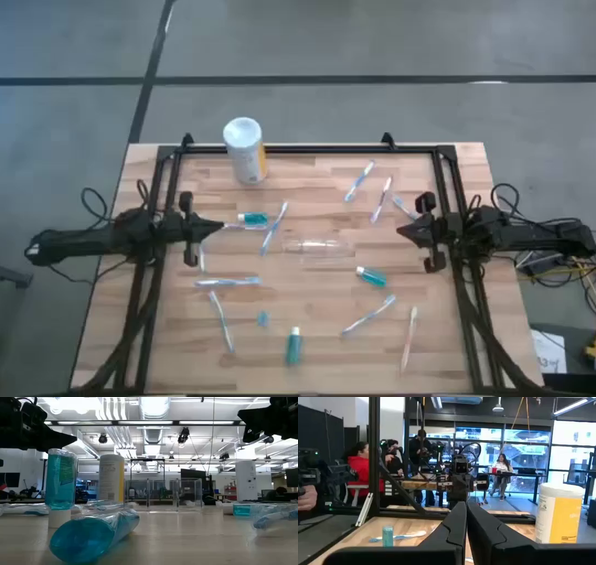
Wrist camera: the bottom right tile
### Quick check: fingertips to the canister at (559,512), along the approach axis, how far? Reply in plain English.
Moving straight along its axis, the tool tip reaches the level of the canister at (559,512) after 0.304 metres.

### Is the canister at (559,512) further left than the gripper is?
No.

